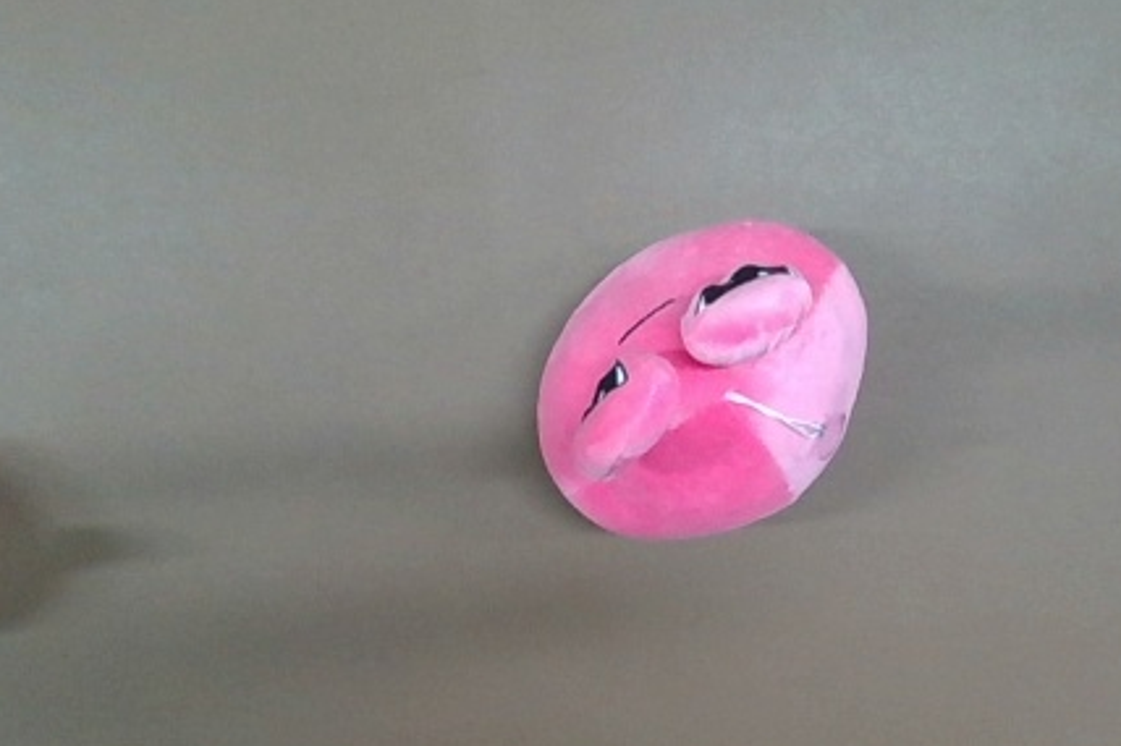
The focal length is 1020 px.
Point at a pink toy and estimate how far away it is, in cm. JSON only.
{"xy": [703, 383], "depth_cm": 46.0}
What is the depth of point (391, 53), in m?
0.575
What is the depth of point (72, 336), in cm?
61.3
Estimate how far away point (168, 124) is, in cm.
58.6
